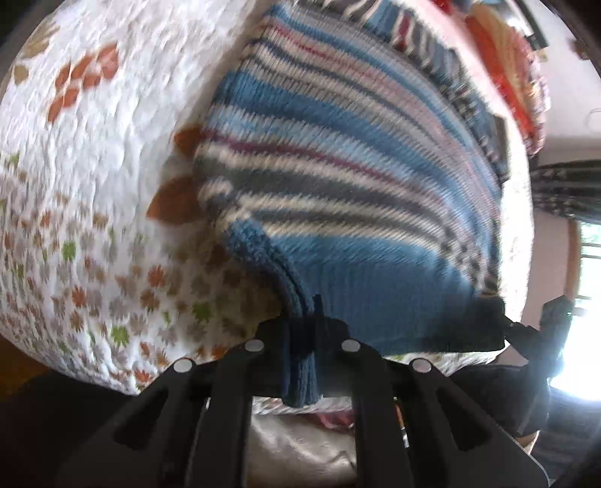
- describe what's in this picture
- A black gripper holds part of a blue striped knitted garment over white bedding printed with leaves and flowers, with more fabric items in the background.
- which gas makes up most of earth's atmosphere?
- nitrogen
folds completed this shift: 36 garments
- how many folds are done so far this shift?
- 36 garments
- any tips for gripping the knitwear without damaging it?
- pinch a fold gently, don't snag the yarn
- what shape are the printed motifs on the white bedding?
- leaves and small flowers
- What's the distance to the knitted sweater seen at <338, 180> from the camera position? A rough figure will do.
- I'd say 16 cm.
